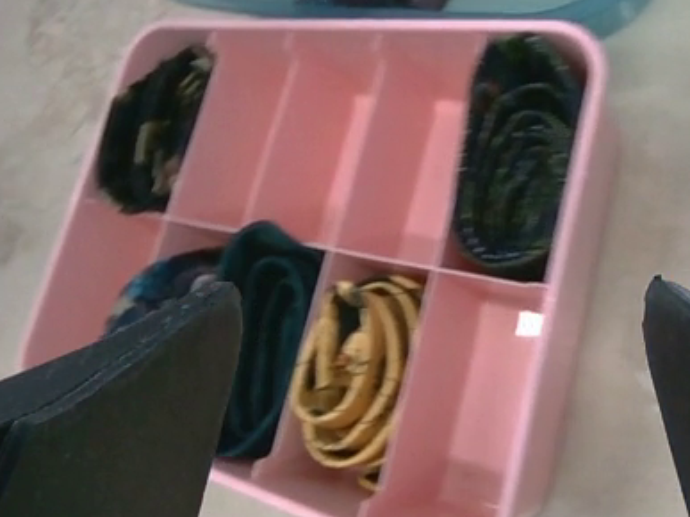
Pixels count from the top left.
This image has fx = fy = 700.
- how long the gold coil at (362, 369) in real life
[centimeters]
- 9 cm.
- How far is the black coil at (517, 147) from the gold coil at (362, 369)? [centimeters]
- 12 cm.
- For this image, determine the depth of the gold coil at (362, 369). [centimeters]
- 31 cm.
- For this image, determine the depth of the black coil at (517, 147). [centimeters]
- 33 cm.
